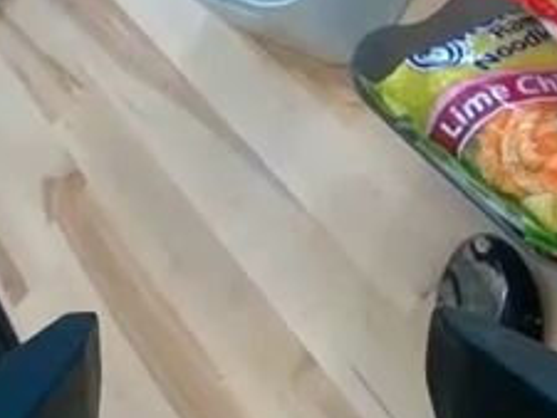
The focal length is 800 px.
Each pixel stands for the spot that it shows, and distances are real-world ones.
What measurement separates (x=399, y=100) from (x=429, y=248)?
8.9 cm

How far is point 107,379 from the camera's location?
1.464 feet

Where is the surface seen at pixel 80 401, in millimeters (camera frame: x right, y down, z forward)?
(-23, 22, 91)

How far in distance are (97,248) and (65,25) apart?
17.8 cm

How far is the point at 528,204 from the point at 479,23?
88 millimetres

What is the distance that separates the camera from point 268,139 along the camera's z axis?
443mm

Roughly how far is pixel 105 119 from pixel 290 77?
5.29 inches

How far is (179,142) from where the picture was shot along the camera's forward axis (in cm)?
47.4

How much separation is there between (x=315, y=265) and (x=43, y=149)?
0.229 m

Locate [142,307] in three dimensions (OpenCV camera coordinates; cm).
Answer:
(-7.8, 5.6, 45.0)

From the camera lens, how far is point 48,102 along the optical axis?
0.544 m

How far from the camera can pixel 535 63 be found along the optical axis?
1.009 feet

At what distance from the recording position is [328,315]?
394mm

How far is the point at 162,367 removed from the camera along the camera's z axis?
43.1 centimetres

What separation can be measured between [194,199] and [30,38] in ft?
0.709

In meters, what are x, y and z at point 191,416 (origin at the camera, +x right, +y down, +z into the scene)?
(-0.046, 0.107, 0.413)

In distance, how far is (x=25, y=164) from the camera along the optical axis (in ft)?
1.760

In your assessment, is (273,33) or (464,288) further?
(273,33)

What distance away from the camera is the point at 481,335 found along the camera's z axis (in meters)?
0.096
